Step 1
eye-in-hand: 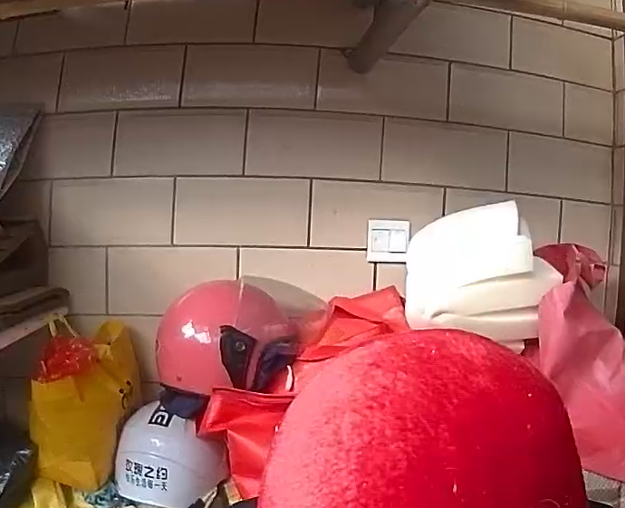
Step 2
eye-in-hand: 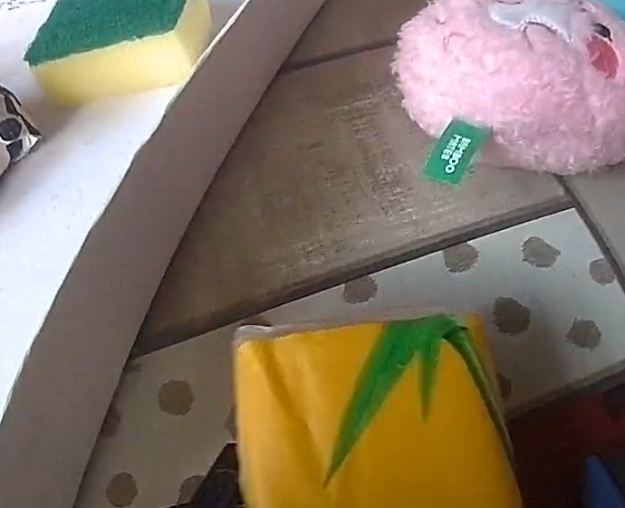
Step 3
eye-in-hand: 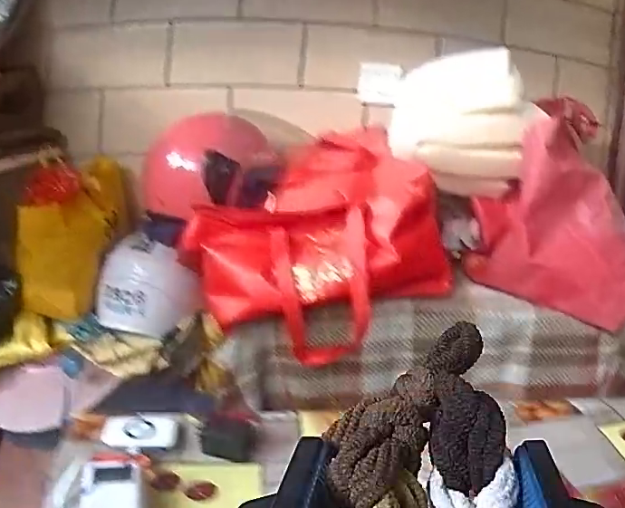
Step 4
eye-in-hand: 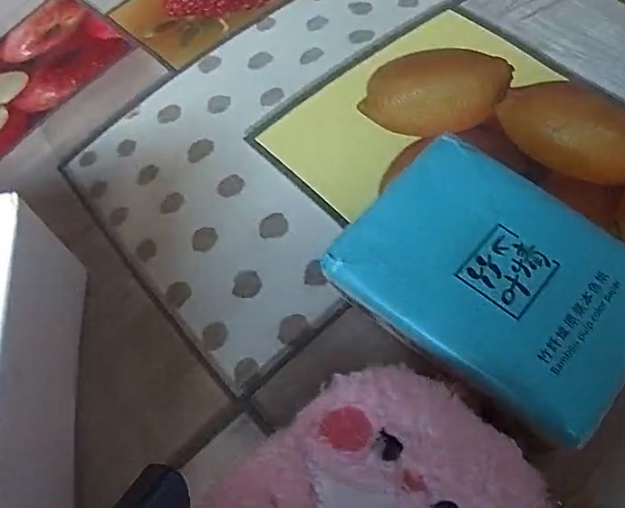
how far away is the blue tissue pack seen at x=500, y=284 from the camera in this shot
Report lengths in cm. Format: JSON {"answer_cm": 11.7}
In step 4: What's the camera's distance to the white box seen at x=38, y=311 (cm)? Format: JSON {"answer_cm": 13.5}
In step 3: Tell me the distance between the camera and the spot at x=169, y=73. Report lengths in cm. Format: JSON {"answer_cm": 108.1}
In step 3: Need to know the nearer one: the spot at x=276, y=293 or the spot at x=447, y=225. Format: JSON {"answer": "spot at x=276, y=293"}
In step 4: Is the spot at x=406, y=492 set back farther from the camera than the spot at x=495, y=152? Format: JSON {"answer": false}
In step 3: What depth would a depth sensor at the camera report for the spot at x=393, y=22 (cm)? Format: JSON {"answer_cm": 107.5}
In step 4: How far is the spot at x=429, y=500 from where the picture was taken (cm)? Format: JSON {"answer_cm": 8.5}
